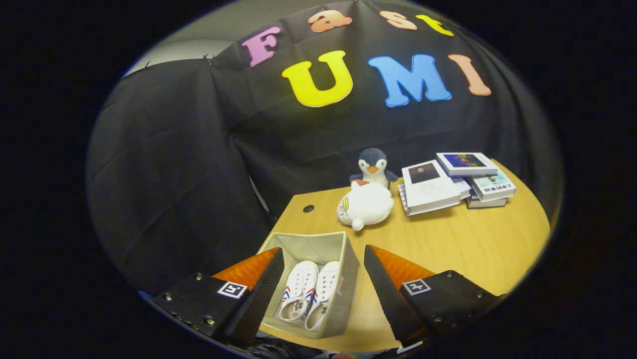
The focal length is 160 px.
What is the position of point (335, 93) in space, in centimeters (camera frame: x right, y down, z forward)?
(6.0, -49.1, 64.9)

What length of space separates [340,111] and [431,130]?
0.46 metres

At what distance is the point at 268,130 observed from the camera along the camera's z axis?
836mm

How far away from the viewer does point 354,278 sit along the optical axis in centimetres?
32.3

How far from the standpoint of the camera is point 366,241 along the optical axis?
1.521 feet

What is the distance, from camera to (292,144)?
0.85 meters

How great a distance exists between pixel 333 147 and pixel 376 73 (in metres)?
0.49

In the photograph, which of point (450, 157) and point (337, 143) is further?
point (337, 143)

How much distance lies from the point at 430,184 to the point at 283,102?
0.79 meters

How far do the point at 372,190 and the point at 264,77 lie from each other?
2.800ft

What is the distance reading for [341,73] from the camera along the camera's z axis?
0.58 meters

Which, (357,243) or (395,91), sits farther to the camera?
(395,91)

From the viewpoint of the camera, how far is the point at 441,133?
1.986 feet

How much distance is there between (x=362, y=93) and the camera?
61.9cm

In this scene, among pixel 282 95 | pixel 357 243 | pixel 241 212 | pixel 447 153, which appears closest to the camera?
pixel 357 243

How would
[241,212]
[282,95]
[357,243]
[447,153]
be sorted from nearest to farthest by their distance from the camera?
[357,243]
[447,153]
[282,95]
[241,212]

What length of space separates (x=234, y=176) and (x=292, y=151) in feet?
1.31

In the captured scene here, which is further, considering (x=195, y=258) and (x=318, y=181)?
(x=318, y=181)

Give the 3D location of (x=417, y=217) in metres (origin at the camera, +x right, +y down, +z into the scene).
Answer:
(0.304, 0.117, 0.456)

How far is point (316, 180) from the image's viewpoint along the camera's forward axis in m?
0.94

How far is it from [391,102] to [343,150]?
1.225ft

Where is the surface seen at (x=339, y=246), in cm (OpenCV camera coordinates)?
(3.5, 14.9, 33.1)

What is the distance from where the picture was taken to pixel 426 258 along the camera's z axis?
32.2 cm
